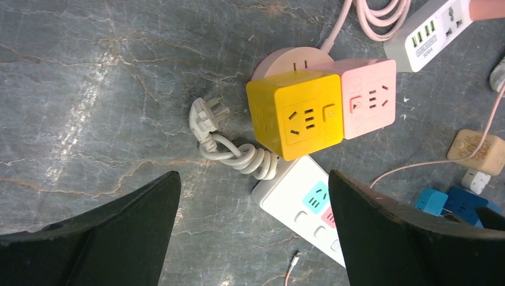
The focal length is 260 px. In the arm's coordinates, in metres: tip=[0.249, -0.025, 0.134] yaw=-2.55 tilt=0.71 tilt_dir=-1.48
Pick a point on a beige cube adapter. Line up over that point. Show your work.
Beige cube adapter: pixel (486, 162)
Going straight down, the gripper lands at: (211, 134)
Offset right in the image ≈ 0.409 m
Offset up in the image ≈ -0.077 m
Image right, in the arm's axes = (cos(yaw), sin(yaw)) = (cos(-2.55), sin(-2.55)) = (-0.830, -0.558)
Image up, in the arm's axes = (-sin(yaw), cos(yaw)) = (0.558, -0.830)
Move = offset right · image right + offset up · image up = 0.409 · (-0.830, -0.558) + (-0.077) · (0.558, -0.830) = (-0.382, -0.164) m
Goal = tip + move = (0.249, -0.025) + (-0.382, -0.164) = (-0.133, -0.189) m
Length of the move = √((-0.382)² + (-0.164)²) = 0.416 m
Already lined up (within 0.02 m)? 0.416 ≥ 0.02, so no
